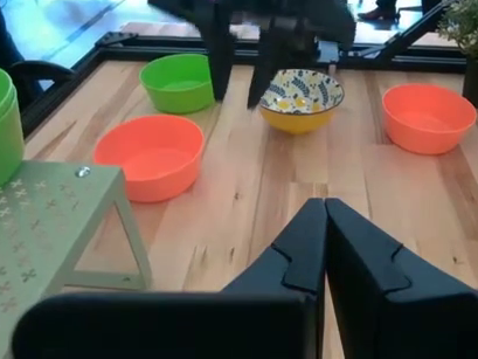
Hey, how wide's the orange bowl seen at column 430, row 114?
11.4 cm.
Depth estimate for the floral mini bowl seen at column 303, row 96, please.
55.1 cm.
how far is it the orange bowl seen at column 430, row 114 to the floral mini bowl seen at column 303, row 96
18.3 cm.
